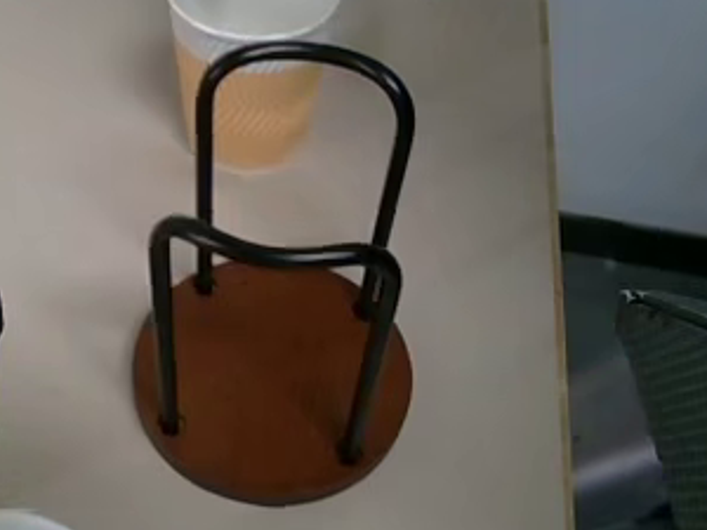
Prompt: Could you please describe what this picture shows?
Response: A rack with two bent black metal loops set into a round reddish-brown base sits on a pale tabletop, with a white paper cup in a tan sleeve behind it.

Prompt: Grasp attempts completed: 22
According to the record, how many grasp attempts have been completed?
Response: 22 grasp attempts

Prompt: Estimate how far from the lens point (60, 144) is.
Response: About 41.5 cm.

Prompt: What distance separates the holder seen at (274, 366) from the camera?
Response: About 34.9 cm.

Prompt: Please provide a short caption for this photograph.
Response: Black-wire rack with round wooden base

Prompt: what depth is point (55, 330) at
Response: About 35.6 cm.

